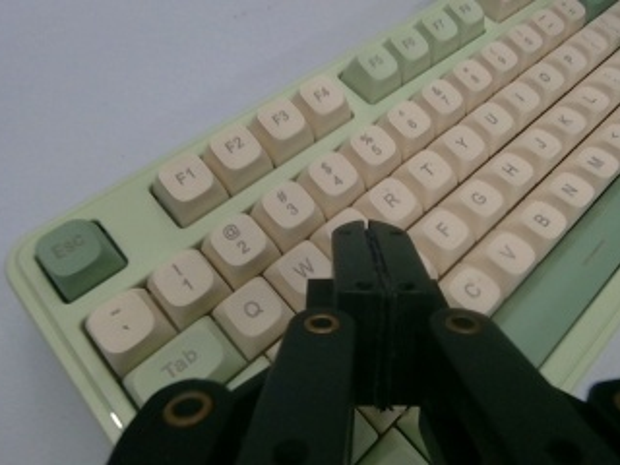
Comparing the surface at (59,212) and the surface at (483,250), the smaller distance from the camera belongs to the surface at (483,250).
From the lens, the surface at (181,217) is about 5 inches away.
From the lens, the surface at (258,93) is about 8 inches away.
Depth-wise, of the surface at (527,248) and the surface at (388,76), the nearer is the surface at (527,248).
From the look of it, the surface at (247,138) is 6 inches from the camera.
